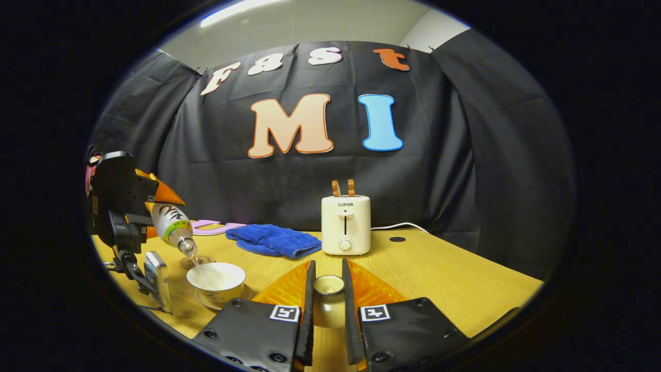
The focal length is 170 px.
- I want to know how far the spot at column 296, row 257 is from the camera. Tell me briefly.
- About 15.5 in from the camera.
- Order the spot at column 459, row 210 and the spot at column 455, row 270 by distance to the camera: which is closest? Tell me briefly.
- Should be the spot at column 455, row 270.
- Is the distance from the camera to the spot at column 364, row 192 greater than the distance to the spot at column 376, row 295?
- yep
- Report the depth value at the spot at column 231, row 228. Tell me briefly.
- It's about 26.5 in away.
